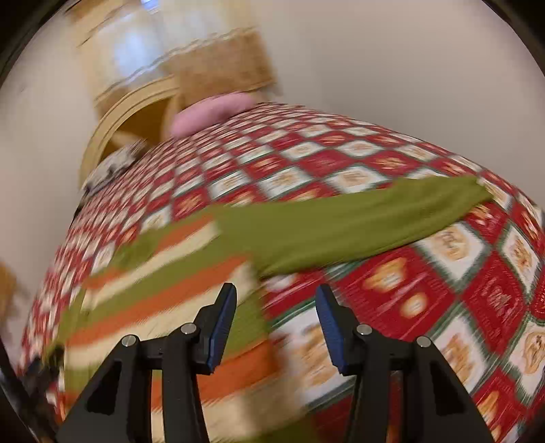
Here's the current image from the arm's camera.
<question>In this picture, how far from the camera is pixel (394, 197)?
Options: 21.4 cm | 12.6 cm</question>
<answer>21.4 cm</answer>
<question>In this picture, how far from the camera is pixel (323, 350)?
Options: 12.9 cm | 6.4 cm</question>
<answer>12.9 cm</answer>
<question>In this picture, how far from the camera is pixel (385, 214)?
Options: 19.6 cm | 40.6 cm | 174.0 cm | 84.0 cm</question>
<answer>19.6 cm</answer>
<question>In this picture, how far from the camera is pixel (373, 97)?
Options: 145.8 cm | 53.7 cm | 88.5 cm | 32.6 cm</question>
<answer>88.5 cm</answer>
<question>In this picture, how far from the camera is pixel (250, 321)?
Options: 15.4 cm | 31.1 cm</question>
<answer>15.4 cm</answer>
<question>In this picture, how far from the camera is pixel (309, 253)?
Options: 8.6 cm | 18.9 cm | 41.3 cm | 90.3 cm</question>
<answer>18.9 cm</answer>
